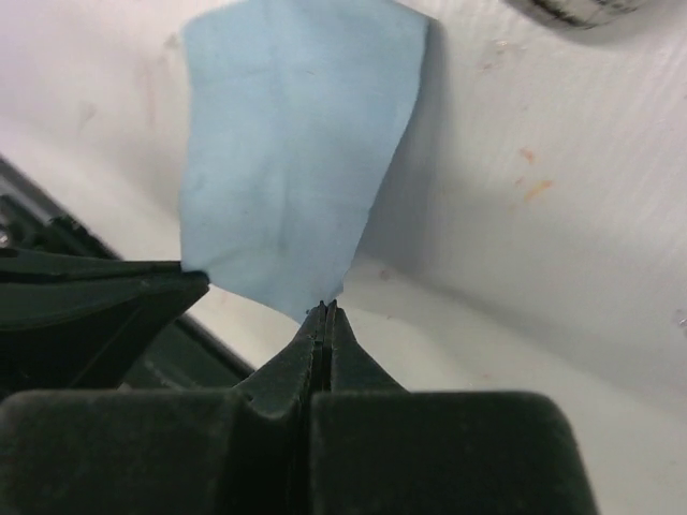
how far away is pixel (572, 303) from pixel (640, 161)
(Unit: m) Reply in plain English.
The straight-line distance between pixel (640, 161) and pixel (572, 303) is 0.05 metres.

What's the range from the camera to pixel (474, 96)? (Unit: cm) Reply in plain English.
Along the camera's viewing axis, pixel (474, 96) is 14 centimetres out.

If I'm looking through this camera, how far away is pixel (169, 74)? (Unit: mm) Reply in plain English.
Pixel (169, 74) has a depth from the camera of 220 millimetres.

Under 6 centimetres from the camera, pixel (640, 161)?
No

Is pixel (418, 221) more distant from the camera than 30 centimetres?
No

